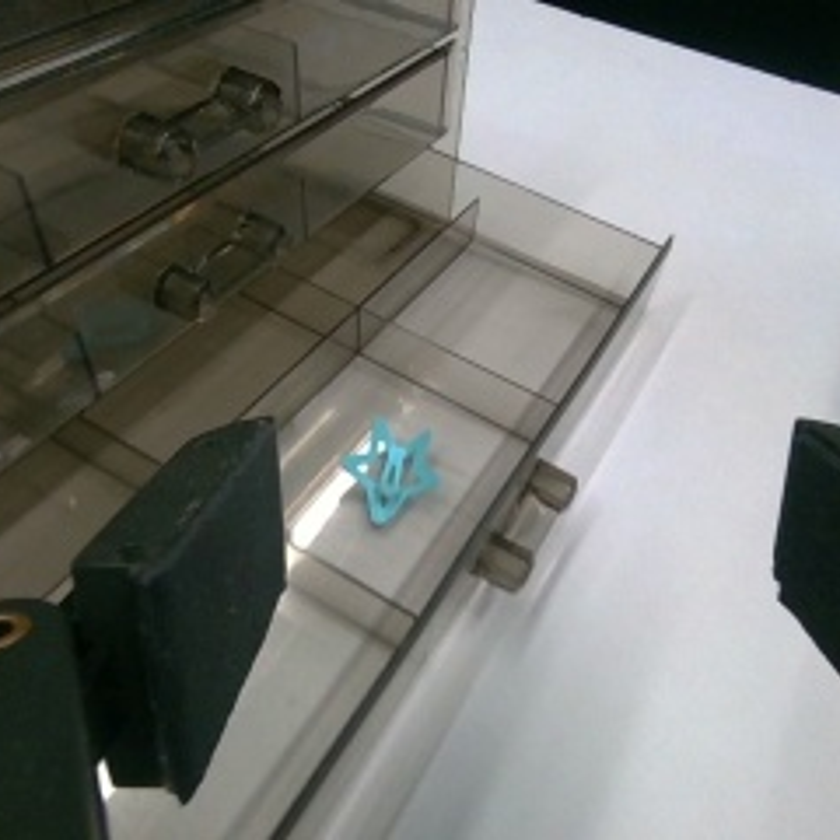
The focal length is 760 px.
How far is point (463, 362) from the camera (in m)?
0.231
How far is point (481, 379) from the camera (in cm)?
22.7
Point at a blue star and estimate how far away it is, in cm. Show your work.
Position in the image: (393, 474)
Opposite edges: (362, 488), (428, 436)
Span in the image = √((428 - 362)² + (488 - 436)²) = 84 px
Actual span ≈ 2.3 cm
Distance from the camera = focal length × actual span / span in the image = 760 × 2.3 / 84 = 20.8 cm
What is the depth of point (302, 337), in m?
0.231
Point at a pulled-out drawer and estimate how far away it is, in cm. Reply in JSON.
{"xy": [519, 376], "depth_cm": 23.2}
